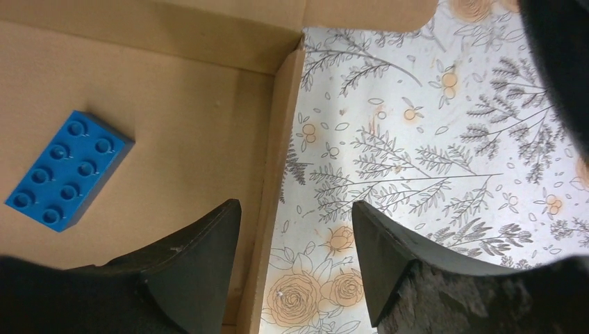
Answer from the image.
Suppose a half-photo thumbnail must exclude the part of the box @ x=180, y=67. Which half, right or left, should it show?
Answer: Right.
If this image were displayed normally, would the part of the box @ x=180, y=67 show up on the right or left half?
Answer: Left.
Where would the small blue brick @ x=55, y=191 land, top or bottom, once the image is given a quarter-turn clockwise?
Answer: Top.
